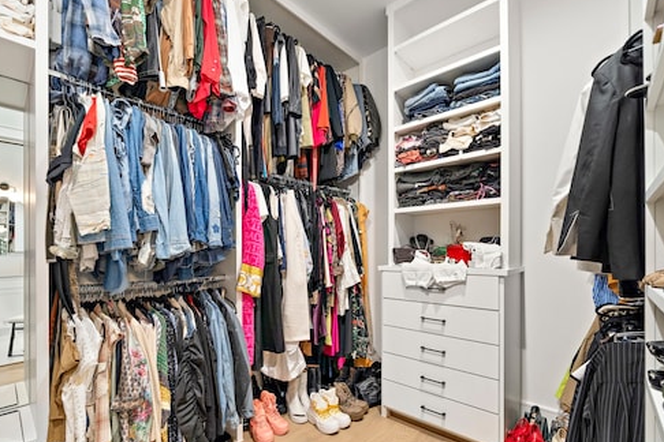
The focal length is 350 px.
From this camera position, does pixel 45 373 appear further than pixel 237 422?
No

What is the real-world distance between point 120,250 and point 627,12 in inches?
100

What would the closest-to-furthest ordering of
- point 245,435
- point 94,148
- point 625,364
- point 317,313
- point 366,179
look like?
1. point 625,364
2. point 94,148
3. point 245,435
4. point 317,313
5. point 366,179

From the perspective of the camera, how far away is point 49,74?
1335mm

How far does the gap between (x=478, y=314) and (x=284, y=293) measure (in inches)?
40.2

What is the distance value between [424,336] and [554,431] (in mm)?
728

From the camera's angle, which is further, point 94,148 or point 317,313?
point 317,313

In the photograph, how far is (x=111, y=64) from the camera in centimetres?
141

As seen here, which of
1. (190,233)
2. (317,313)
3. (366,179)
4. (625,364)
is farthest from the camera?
(366,179)

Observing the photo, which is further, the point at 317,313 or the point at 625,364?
the point at 317,313

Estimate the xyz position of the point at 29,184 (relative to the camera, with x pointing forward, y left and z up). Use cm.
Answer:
(137, 124, 15)

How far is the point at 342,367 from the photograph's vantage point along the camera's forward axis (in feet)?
8.32

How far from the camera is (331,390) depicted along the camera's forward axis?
2131 mm

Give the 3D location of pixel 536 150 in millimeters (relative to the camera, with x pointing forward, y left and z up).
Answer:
(2070, -1113, 375)

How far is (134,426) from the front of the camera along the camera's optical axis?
128cm

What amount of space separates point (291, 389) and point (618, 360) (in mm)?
1690

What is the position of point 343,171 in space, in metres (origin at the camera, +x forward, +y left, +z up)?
(2.58, -0.07, 0.35)

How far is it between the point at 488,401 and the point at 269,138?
1816mm

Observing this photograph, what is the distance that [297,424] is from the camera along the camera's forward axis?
6.62 ft

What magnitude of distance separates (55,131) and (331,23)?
1.85 m

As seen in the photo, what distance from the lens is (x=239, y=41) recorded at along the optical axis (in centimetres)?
184

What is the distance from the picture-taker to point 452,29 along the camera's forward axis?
7.07 ft

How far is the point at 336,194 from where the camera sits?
2.78 metres
